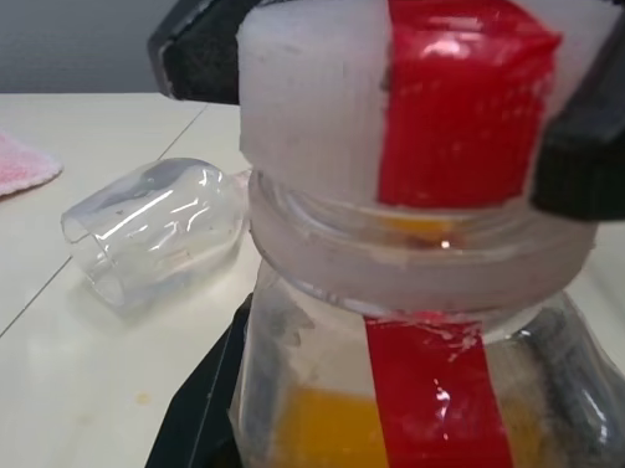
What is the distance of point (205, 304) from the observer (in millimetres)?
282

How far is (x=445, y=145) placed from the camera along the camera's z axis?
0.060m

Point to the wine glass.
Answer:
[157, 231]

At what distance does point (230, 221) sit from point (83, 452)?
143 mm

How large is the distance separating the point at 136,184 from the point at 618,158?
253 millimetres

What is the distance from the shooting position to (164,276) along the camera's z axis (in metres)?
0.277

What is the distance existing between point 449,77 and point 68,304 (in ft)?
0.942

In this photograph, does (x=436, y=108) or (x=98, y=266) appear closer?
(x=436, y=108)

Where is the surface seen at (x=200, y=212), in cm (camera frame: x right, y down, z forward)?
(-6.2, -1.2, 27.9)

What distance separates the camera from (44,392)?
23.6 centimetres

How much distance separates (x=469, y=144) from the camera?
0.060 metres

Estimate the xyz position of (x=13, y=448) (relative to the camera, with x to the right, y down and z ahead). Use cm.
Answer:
(-12.7, 9.1, 21.1)

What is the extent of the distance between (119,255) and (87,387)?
0.065 m

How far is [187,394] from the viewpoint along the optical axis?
0.067m

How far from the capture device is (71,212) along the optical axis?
10.05 inches

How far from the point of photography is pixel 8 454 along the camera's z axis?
0.682ft

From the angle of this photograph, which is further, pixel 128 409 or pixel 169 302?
pixel 169 302

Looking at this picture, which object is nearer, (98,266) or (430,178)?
(430,178)
